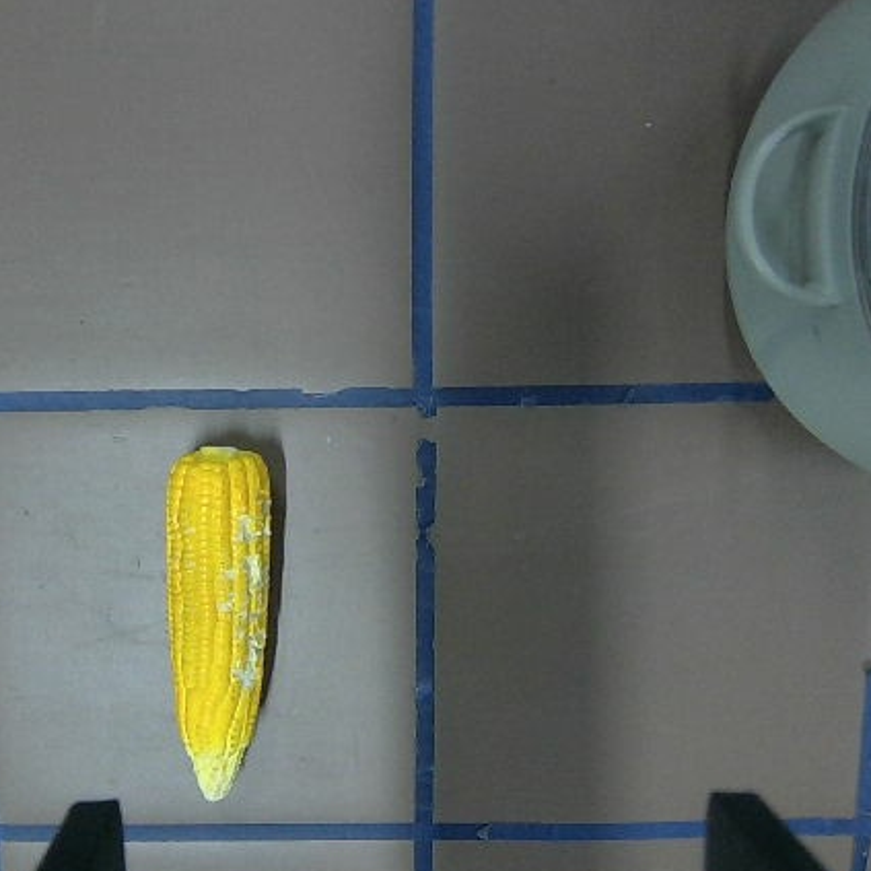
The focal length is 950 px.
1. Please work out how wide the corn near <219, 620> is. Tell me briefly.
Approximately 51 millimetres.
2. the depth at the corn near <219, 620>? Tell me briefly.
Depth: 459 millimetres.
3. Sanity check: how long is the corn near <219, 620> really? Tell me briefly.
Maybe 182 millimetres.
